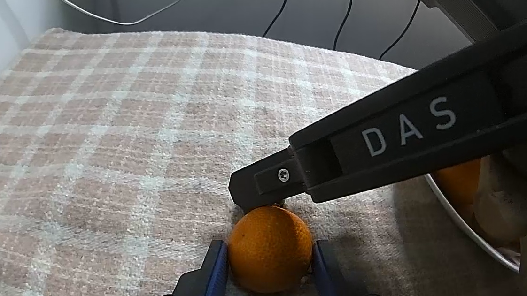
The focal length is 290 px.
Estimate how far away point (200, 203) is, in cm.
14.5
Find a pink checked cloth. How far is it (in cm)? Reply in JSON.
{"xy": [88, 144], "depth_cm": 15.4}
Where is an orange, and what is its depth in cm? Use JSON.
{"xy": [269, 249], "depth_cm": 10.6}
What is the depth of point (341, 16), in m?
0.392
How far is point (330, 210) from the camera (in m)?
0.157
